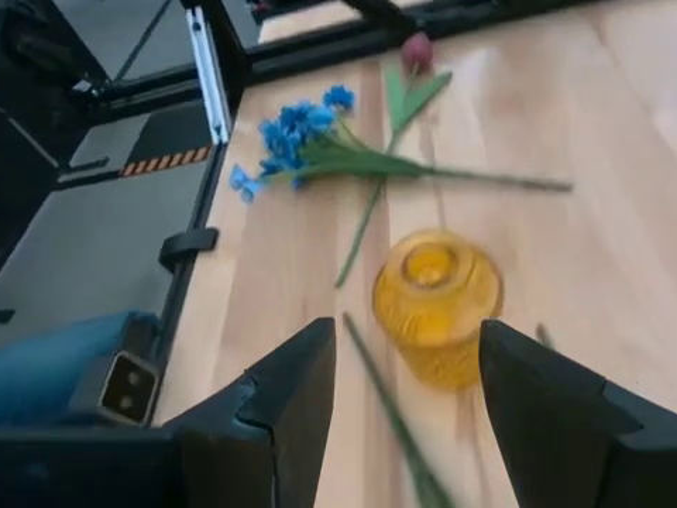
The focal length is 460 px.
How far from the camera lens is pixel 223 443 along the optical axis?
0.142ft

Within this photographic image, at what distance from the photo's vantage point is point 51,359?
1.758 feet

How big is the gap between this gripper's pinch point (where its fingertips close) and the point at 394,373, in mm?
208

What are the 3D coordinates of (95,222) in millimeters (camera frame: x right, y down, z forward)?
(-1028, -135, 1995)

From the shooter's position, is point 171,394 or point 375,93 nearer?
point 171,394

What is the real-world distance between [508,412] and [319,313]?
10.76 inches

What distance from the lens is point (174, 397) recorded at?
348 millimetres

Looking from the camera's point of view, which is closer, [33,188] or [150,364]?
[150,364]

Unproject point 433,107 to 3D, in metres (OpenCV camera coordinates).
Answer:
(0.100, -0.152, 0.469)

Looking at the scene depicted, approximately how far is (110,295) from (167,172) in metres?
0.640

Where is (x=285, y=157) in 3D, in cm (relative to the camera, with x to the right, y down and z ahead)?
(-4.9, -9.1, 43.6)

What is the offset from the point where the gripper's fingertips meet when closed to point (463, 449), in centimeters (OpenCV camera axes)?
(5.7, 9.7, 15.6)

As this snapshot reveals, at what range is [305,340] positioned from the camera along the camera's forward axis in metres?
0.091

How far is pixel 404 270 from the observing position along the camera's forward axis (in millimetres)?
236

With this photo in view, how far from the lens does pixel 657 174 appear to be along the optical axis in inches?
13.28

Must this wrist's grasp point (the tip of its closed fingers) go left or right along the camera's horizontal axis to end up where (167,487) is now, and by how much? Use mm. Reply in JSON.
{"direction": "left", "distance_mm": 31}

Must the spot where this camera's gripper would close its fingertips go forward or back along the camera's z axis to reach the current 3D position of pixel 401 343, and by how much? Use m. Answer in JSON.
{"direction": "forward", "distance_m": 0.137}

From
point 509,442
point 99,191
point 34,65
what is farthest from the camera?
point 99,191

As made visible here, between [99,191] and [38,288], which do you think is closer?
[38,288]

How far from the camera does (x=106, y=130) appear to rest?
251.1 cm

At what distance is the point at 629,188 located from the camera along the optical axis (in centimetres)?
33.8

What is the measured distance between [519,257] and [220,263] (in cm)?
25.7

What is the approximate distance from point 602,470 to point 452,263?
0.574 feet

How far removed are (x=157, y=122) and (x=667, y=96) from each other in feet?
7.914

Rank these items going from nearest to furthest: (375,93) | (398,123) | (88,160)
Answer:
(398,123)
(375,93)
(88,160)

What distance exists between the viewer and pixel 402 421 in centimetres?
28.4

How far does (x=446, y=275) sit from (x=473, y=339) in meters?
0.039
